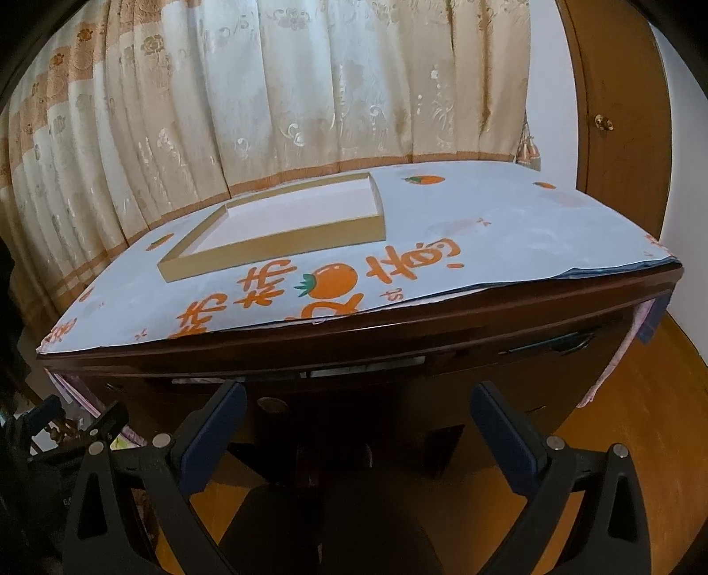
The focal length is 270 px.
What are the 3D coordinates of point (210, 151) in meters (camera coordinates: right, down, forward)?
(-0.395, -0.414, 0.573)

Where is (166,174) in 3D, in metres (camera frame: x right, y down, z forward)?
(-0.556, -0.382, 0.583)

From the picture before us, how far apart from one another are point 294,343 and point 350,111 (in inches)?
24.03

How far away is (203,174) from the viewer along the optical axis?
0.61m

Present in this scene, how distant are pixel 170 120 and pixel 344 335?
78.1 centimetres

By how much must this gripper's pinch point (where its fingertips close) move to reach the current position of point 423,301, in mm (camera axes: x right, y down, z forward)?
(48, -39, 67)

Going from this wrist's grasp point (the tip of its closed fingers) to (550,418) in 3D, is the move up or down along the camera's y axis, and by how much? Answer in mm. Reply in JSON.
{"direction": "down", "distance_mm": 203}

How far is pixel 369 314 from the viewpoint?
20.5 centimetres

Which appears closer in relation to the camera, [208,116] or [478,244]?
[478,244]

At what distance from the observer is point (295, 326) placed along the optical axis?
0.21m

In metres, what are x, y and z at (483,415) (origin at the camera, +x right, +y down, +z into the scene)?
(0.052, 0.046, 0.097)

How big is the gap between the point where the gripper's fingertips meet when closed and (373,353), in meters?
0.09

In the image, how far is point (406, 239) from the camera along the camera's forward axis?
0.944 feet

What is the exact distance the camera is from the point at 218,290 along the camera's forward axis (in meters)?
0.27

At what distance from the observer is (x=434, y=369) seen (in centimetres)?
24.4

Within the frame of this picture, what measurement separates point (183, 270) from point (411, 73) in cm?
65.6

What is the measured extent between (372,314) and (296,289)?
79 millimetres

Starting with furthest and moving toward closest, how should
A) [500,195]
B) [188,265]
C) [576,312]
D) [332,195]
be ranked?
[332,195] → [500,195] → [188,265] → [576,312]

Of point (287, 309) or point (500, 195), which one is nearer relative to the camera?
point (287, 309)

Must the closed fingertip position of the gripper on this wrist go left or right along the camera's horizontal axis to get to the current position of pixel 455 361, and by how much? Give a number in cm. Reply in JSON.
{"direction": "right", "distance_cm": 9.2}

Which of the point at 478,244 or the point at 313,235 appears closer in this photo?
the point at 478,244

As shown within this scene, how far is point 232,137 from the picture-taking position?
1.829 feet

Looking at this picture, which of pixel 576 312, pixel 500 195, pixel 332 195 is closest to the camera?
pixel 576 312

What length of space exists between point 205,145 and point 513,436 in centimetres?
81.6

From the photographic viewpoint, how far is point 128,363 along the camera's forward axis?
0.22 m

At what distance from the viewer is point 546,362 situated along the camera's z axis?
0.947 feet

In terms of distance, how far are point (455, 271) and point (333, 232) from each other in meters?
0.14
